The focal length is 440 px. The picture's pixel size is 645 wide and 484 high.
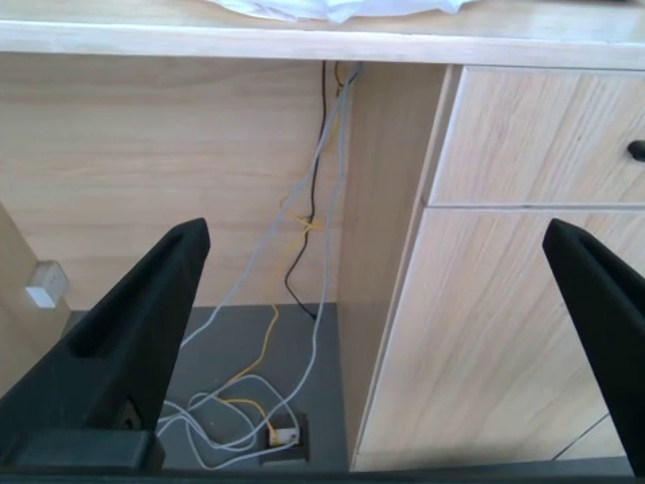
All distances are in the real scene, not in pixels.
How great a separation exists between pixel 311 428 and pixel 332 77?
0.771 m

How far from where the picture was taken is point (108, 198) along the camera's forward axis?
3.126ft

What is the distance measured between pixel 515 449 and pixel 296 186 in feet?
2.272

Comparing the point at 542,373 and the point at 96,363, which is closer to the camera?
the point at 96,363

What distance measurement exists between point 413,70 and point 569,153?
15.5 cm

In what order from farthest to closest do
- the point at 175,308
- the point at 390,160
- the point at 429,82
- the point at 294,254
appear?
the point at 294,254
the point at 390,160
the point at 429,82
the point at 175,308

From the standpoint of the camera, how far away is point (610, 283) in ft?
0.320

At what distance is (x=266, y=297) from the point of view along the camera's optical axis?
1.213 m

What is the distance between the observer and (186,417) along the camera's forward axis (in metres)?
1.033

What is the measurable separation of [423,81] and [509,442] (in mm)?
736

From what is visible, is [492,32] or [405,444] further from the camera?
[405,444]

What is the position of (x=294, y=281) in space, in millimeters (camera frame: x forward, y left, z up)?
(1158, 73, -108)

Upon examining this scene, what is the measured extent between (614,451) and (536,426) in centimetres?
27.1

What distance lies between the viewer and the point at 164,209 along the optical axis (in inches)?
38.48

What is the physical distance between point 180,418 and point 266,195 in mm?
561

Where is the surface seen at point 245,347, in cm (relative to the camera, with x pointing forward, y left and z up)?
(114.2, 20.1, -27.7)

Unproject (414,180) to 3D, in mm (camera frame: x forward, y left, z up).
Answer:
(411, -86, 56)

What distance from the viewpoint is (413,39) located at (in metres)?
0.295

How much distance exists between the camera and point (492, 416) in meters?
0.718

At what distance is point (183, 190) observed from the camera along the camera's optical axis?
941 mm

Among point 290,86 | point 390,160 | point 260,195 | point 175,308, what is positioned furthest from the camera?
point 260,195

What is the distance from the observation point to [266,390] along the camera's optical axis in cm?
107.1

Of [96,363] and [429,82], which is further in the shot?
[429,82]
